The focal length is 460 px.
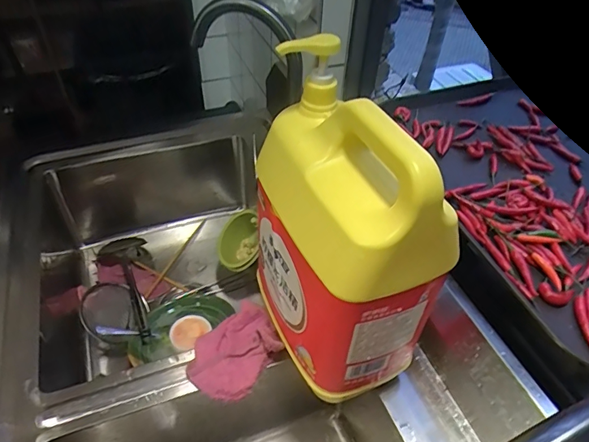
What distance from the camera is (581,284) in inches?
20.58

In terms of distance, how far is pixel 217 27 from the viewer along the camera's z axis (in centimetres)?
121.3

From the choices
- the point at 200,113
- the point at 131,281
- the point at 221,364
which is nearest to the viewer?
the point at 221,364

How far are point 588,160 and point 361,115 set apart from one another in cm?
46.6

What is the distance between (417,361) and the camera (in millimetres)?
621

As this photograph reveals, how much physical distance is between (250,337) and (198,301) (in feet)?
0.835

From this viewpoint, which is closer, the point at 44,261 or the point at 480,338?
the point at 480,338

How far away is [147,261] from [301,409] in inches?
19.37

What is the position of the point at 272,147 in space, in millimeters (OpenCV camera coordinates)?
(-24, -78, 485)

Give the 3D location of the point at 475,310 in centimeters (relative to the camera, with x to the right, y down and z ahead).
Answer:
(21.2, 10.5, 53.4)

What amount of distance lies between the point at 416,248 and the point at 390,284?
0.134 ft

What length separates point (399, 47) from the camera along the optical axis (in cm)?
109.2

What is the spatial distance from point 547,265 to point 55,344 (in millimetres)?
869

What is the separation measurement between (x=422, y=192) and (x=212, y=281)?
746 millimetres

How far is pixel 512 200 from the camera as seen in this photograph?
0.600m

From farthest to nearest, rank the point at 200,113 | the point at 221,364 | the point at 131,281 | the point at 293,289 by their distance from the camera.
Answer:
the point at 200,113 → the point at 131,281 → the point at 221,364 → the point at 293,289

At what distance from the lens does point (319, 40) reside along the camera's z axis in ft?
1.409

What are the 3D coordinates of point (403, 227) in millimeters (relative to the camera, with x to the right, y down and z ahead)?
(87, 5, 364)

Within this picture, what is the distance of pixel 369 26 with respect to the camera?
725mm

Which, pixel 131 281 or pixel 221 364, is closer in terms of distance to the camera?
pixel 221 364

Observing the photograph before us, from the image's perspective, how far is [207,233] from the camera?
1066 mm

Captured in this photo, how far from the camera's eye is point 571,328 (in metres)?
0.492

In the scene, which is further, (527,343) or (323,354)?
(527,343)
